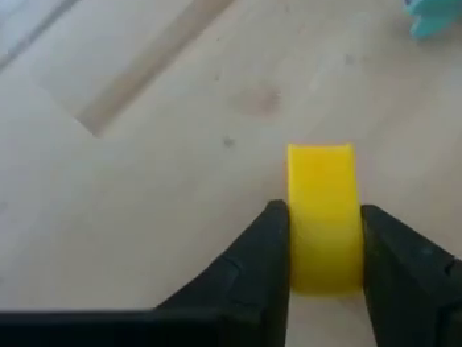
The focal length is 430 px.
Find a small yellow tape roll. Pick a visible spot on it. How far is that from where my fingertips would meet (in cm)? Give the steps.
Where the fingertips would meet: at (325, 222), depth ≈ 11.0 cm
Small yellow tape roll: at (321, 203), depth ≈ 10.9 cm
Ahead = object depth − fingertip depth = 10.9 − 11.0 = -0.1 cm
Right of the fingertips ≈ -0.1 cm
Down from the fingertips ≈ -0.5 cm
Total distance = √(ahead² + right² + down²) = √((-0.1)² + (-0.1)² + (-0.5)²) = 0.5 cm
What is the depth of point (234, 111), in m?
0.147
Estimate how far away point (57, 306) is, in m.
0.129
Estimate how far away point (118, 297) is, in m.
0.129
